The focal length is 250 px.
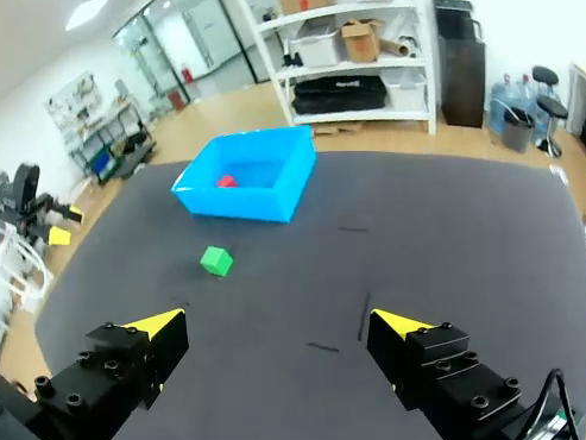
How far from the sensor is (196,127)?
9.230ft

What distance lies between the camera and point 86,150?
3.011 meters

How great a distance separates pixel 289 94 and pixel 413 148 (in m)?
1.057

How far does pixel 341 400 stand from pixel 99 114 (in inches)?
201.68

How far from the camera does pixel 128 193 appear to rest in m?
0.656

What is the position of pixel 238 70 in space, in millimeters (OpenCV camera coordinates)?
(-827, -2320, 3346)

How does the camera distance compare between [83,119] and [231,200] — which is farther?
[83,119]

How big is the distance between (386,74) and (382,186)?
65.73 inches

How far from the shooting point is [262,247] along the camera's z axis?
37.0 cm

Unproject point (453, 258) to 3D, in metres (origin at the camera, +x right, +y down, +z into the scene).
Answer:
(0.201, 0.047, 0.266)

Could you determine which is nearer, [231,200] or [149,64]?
[231,200]

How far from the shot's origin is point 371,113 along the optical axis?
1.648m

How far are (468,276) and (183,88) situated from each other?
15.265ft

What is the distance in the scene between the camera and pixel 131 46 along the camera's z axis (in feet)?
10.009

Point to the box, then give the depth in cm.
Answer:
[243, 203], 37.9 cm

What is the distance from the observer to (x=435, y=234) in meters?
0.296

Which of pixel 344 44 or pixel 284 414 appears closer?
pixel 284 414

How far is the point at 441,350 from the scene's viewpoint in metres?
0.064
